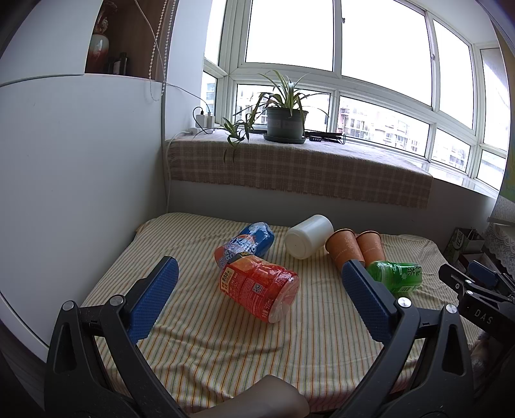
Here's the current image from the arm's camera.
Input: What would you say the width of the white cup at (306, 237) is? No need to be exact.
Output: 6 centimetres
